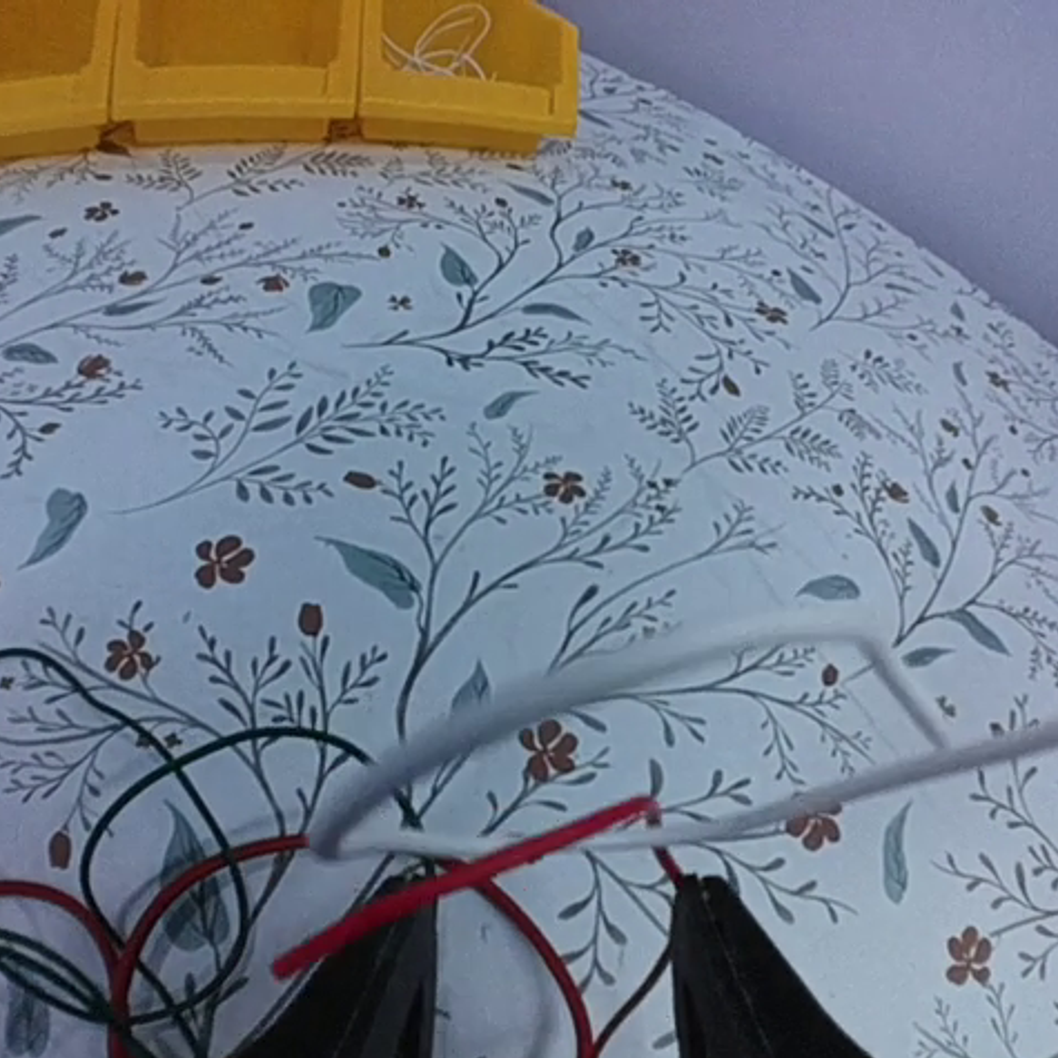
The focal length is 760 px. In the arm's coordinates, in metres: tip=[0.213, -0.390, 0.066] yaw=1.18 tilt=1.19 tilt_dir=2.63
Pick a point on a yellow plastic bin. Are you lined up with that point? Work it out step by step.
Yellow plastic bin: pixel (502, 101)
Spot straight below the gripper: (470, 967)
Error right in the image ≈ -0.021 m (as if seen from straight overhead; perspective puts the point's pixel right of the landing spot)
Error up in the image ≈ 0.376 m
Image right, in the arm's axes = (cos(yaw), sin(yaw)) = (cos(1.18), sin(1.18)) = (0.381, 0.925)
Image up, in the arm's axes = (-sin(yaw), cos(yaw)) = (-0.925, 0.381)
Move = error right × image right + error up × image up = -0.021 × (0.381, 0.925) + 0.376 × (-0.925, 0.381) = (-0.356, 0.124) m
Goal = tip + move = (0.213, -0.390) + (-0.356, 0.124) = (-0.143, -0.266) m
Distance to move = √((-0.356)² + 0.124²) = 0.377 m
Lined up (within 0.02 m)? 0.377 ≥ 0.02, so no
